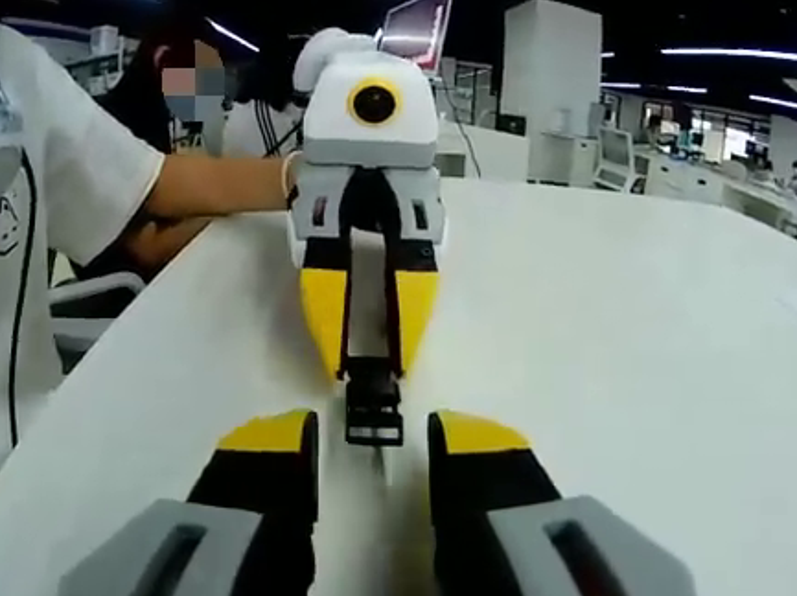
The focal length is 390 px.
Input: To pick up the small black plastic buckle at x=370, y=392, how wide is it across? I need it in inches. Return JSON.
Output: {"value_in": 0.8}
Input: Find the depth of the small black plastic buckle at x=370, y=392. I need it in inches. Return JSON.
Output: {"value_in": 5.4}
